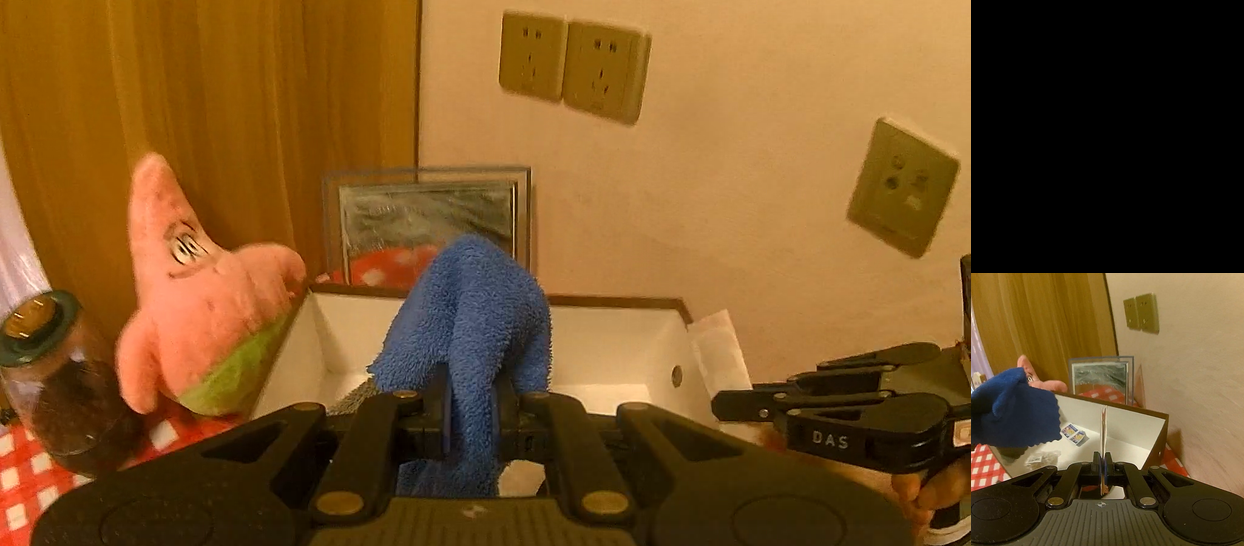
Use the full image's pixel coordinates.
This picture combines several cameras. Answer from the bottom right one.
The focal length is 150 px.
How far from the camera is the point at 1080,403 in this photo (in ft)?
1.277

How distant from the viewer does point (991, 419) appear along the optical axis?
0.173 meters

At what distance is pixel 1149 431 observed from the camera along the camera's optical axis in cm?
30.9

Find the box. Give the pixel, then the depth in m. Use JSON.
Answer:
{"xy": [1164, 418], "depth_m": 0.271}

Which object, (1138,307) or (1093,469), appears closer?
(1093,469)

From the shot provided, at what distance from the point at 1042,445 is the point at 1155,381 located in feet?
1.160

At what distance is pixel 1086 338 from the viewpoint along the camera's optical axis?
0.530 meters

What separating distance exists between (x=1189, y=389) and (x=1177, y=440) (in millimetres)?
127

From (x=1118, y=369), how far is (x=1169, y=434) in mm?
218

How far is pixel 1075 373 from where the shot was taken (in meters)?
0.484

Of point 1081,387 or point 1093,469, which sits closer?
point 1093,469

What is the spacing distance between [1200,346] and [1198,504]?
0.212 metres

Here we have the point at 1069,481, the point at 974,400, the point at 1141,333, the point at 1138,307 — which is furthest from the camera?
the point at 1141,333

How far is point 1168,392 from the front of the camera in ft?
1.040

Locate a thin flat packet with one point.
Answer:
(1104, 428)

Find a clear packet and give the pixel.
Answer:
[1043, 457]

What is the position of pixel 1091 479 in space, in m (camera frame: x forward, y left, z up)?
(0.087, 0.009, -0.042)

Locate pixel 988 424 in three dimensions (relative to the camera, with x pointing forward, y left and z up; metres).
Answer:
(0.172, 0.165, -0.018)

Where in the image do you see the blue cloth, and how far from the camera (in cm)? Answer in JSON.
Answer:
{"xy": [1007, 416], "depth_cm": 19.0}

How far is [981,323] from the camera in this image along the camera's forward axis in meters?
0.372

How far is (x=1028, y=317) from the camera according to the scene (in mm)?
430
